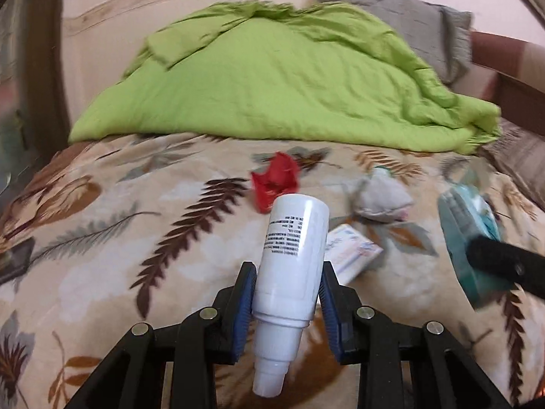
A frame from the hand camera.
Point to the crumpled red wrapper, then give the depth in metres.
column 275, row 183, 0.291 m
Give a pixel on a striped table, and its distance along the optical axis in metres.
not in this picture
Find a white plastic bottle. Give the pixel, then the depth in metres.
column 292, row 263, 0.098 m
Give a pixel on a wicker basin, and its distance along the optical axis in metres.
not in this picture
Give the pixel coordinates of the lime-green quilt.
column 274, row 81
